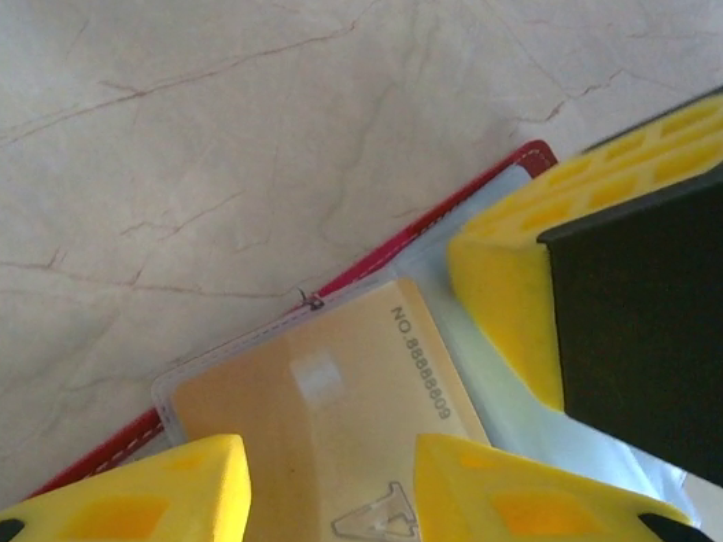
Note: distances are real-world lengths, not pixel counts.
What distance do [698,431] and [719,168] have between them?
0.041 meters

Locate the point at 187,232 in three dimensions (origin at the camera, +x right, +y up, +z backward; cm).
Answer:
(-3.5, 0.8, -10.7)

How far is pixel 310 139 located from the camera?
126 mm

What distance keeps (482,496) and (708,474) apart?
0.046 metres

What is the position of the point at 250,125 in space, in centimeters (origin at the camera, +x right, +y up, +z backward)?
(-2.5, 3.3, -11.9)

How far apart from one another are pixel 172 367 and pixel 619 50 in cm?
19.1

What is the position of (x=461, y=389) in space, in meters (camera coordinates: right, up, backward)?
(0.020, -0.024, -0.113)

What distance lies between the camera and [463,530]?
0.210ft

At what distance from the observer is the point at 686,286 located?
0.260ft

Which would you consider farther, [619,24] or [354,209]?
[619,24]

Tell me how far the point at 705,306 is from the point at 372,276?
65 millimetres

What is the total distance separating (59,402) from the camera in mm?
90

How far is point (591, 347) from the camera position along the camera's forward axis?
0.093m

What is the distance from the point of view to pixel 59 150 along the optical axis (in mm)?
97

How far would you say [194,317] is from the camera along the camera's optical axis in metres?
0.105

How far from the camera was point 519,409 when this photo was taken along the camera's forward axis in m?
0.134

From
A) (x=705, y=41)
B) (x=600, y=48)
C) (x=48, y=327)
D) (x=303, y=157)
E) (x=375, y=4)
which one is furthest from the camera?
(x=705, y=41)

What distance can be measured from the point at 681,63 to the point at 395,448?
0.666ft

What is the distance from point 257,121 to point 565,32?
124mm

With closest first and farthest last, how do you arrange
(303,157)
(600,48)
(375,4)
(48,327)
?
(48,327) → (303,157) → (375,4) → (600,48)

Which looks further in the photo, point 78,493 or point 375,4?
point 375,4

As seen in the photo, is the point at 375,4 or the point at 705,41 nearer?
the point at 375,4

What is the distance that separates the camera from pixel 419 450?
8.7 centimetres
